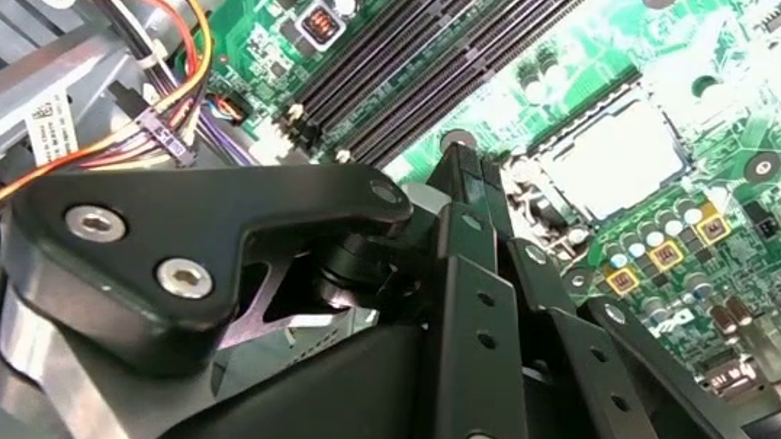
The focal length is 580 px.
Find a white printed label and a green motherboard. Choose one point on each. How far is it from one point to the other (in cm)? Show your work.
White printed label: pixel (50, 124), depth ≈ 15.5 cm
Green motherboard: pixel (726, 45), depth ≈ 17.3 cm
Offset in the image plane ≈ 19.6 cm
Depth offset = 17.3 - 15.5 = 1.8 cm
Distance = sqrt(offset in the image plane^2 + depth offset^2) = sqrt(19.6^2 + 1.8^2) = 19.7 cm
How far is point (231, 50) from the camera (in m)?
0.175
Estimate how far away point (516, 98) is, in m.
0.184
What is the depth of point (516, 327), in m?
0.097
